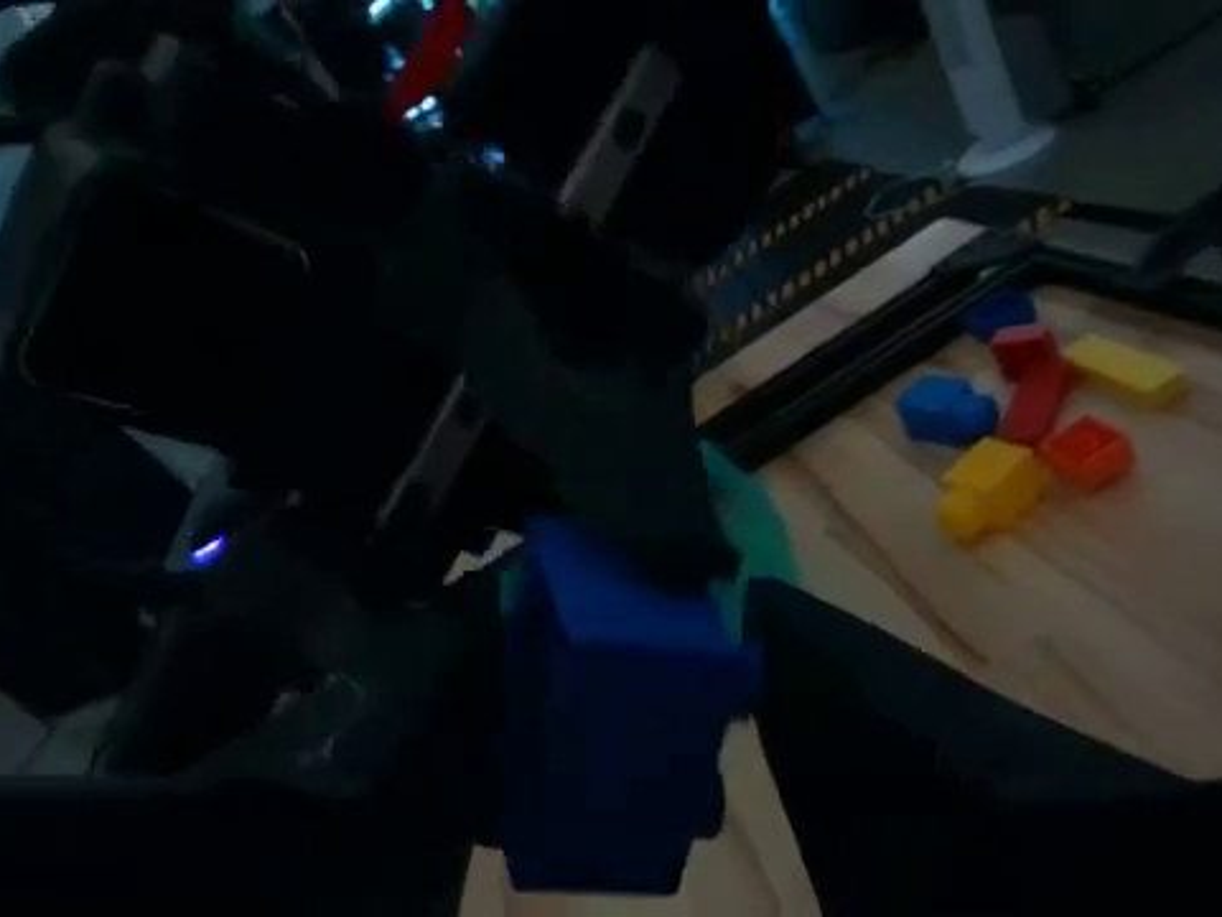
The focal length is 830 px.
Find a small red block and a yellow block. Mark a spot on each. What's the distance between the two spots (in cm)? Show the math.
Small red block: pixel (1022, 345), depth ≈ 52.9 cm
Yellow block: pixel (1131, 370), depth ≈ 47.7 cm
Difference in the image plane ≈ 4.1 cm
Depth difference = 52.9 - 47.7 = 5.2 cm
Straight-line distance = √(difference in the image plane² + depth difference²) = √(4.1² + 5.2²) = 6.6 cm
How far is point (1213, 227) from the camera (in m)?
0.509
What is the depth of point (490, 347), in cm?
12.7
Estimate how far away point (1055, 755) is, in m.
0.061
